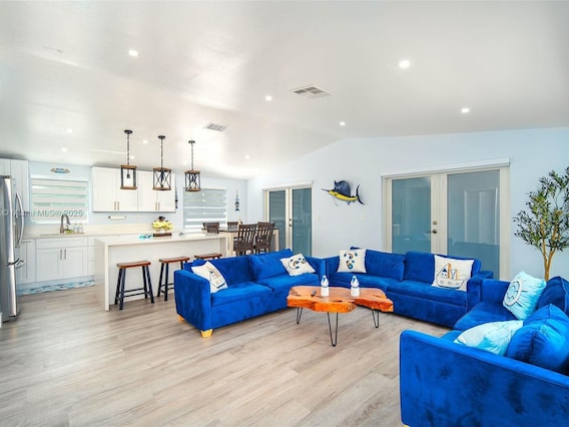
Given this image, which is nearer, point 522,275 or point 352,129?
point 522,275

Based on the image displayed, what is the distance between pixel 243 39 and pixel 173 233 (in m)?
5.43

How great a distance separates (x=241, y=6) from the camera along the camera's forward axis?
2010 mm

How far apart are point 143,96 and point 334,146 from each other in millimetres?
4026

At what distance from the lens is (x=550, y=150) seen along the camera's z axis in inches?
159

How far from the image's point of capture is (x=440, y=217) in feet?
16.6

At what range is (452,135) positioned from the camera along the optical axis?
191 inches

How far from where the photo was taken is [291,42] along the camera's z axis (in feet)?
7.95

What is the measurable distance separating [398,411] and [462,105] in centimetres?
324

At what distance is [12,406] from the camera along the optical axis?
2059 millimetres

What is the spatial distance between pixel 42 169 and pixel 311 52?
19.1 ft

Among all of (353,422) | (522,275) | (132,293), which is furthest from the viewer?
(132,293)

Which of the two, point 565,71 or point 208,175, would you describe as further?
point 208,175

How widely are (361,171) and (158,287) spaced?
4252 millimetres

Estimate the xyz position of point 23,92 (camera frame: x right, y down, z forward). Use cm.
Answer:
(-302, -139, 336)

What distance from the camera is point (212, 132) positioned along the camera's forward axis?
5128mm

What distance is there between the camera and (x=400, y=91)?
3.30 metres

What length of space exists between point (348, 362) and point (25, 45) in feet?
13.1

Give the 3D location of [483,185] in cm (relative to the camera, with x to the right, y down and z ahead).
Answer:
(301, -42, 467)

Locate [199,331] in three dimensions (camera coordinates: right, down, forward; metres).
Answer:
(-0.96, 1.33, 3.36)

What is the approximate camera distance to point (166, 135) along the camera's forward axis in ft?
16.6

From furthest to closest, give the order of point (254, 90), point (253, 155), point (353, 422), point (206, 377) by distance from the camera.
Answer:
point (253, 155), point (254, 90), point (206, 377), point (353, 422)
